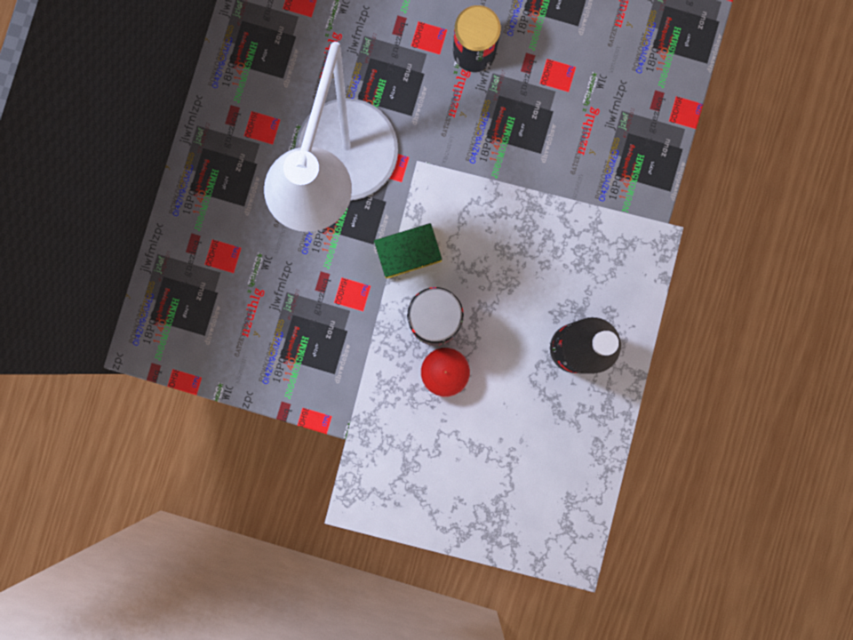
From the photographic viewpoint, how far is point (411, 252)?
1646 millimetres

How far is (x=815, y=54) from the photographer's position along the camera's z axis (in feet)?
8.334

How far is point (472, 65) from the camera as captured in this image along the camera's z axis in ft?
5.410

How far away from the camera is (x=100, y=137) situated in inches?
54.16

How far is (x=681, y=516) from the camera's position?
249.1 centimetres

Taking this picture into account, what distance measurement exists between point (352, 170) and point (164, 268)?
322mm

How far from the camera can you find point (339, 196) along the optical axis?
4.313 feet

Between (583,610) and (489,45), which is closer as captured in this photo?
(489,45)

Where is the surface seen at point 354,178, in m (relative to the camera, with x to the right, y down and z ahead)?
(-0.109, -0.214, 1.666)

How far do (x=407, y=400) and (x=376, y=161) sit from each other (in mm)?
364

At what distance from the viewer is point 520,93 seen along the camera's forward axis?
1689mm

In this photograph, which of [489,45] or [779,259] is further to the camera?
[779,259]

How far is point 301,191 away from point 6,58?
34.1 centimetres

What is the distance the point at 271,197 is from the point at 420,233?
37.4cm

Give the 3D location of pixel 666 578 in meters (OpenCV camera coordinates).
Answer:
(0.541, 0.581, 2.485)

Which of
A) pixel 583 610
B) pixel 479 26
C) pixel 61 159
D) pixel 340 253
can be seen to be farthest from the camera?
pixel 583 610

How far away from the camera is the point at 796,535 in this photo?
2.488 meters

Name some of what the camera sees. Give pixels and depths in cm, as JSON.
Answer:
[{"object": "bottle", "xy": [585, 346], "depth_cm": 143.4}, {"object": "jar", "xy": [434, 316], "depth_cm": 152.4}]
